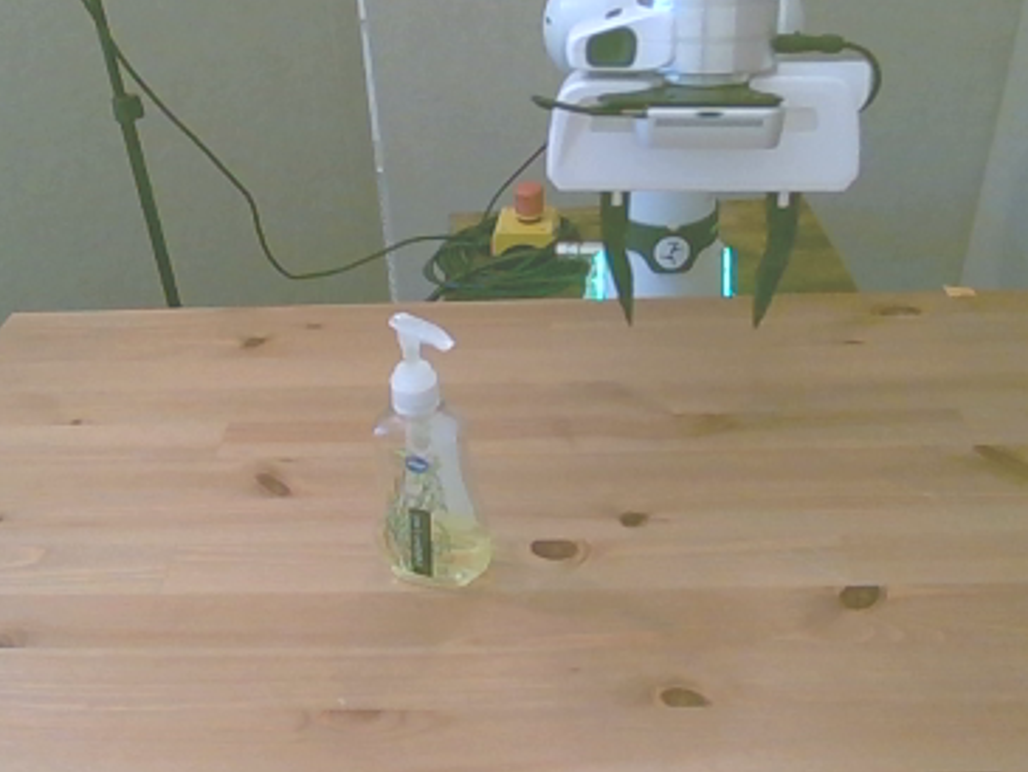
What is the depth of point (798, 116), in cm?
68.5
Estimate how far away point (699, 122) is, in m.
0.69
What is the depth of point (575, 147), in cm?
70.6
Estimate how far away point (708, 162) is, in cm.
70.0
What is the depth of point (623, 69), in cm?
66.7
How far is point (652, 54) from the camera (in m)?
0.66
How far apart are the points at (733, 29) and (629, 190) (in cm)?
12.5
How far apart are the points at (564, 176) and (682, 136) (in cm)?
7.9
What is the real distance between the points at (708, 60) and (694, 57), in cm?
0.8
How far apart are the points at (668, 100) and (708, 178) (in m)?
0.06
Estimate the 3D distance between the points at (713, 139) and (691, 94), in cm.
3.6
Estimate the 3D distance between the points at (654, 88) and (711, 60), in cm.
4.4
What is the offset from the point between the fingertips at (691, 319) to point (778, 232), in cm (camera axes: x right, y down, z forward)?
4.9, -5.4, -4.6
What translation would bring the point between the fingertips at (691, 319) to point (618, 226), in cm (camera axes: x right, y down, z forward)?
-5.4, -6.0, -3.5
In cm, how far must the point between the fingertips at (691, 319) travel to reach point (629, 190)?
10.5
